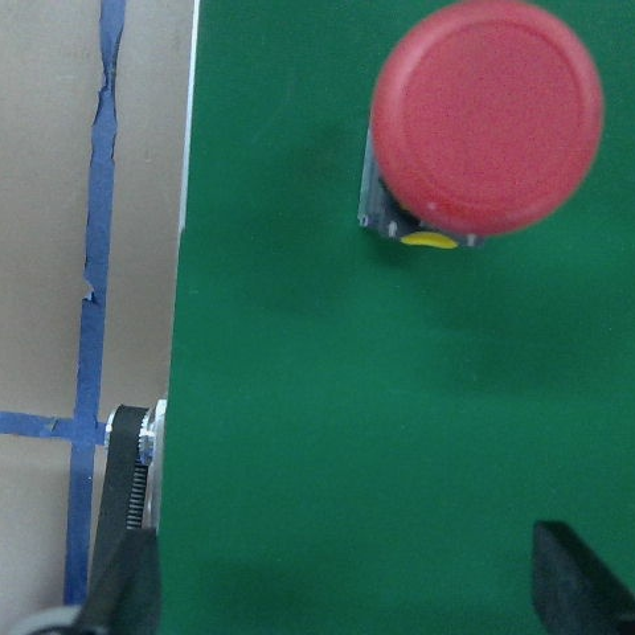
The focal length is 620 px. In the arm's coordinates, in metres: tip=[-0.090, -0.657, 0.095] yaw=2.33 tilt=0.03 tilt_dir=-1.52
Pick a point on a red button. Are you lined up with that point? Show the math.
Red button: pixel (486, 119)
Spot straight below the gripper: (337, 500)
Error right in the image ≈ 0.029 m
Error up in the image ≈ 0.098 m
Image right, in the arm's axes = (cos(yaw), sin(yaw)) = (cos(2.33), sin(2.33)) = (-0.688, 0.725)
Image up, in the arm's axes = (-sin(yaw), cos(yaw)) = (-0.725, -0.688)
Move = error right × image right + error up × image up = 0.029 × (-0.688, 0.725) + 0.098 × (-0.725, -0.688) = (-0.091, -0.046) m
New position = tip + move = (-0.090, -0.657) + (-0.091, -0.046) = (-0.181, -0.703) m
Distance to move = √((-0.091)² + (-0.046)²) = 0.102 m
Lined up (within 0.02 m)? 0.102 ≥ 0.02, so no
